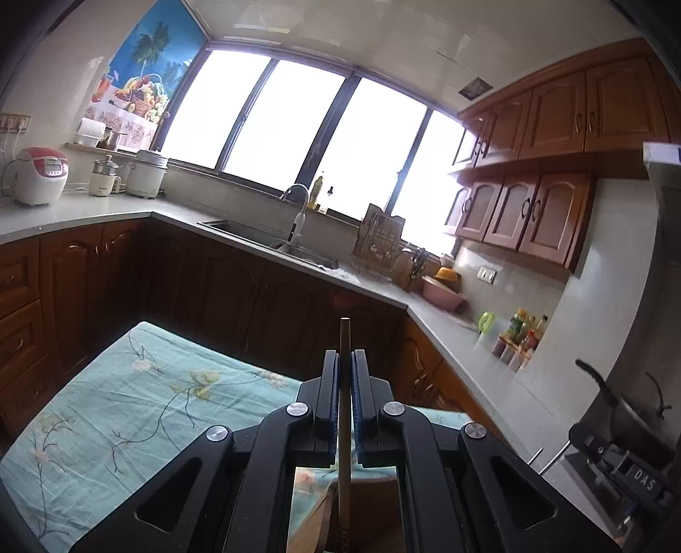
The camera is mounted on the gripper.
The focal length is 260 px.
Next: depth of the surface at (278, 300) minus depth of the surface at (162, 390).

roughly 92.4 centimeters

Give me the range from the camera to the surface at (180, 289).

roughly 113.6 centimeters

Depth reading at the surface at (355, 330)?

roughly 119.9 centimeters

what depth is the surface at (293, 274) at

roughly 112.5 centimeters

From this vantage point, how far off is the surface at (416, 445)?

roughly 6.2 centimeters

How far is it from the surface at (150, 355) over to the surface at (416, 445)?

roughly 33.1 centimeters

At what distance from the camera does the surface at (150, 355) appear?

roughly 26.5 centimeters

